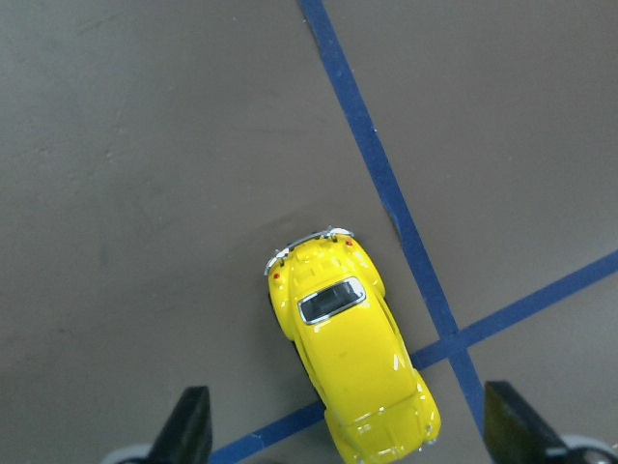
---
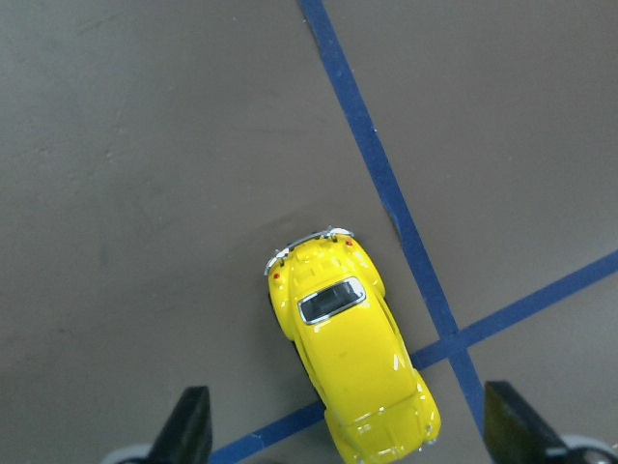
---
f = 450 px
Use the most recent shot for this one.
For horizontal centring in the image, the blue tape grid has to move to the left.
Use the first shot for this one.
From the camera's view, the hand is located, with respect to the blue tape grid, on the left.
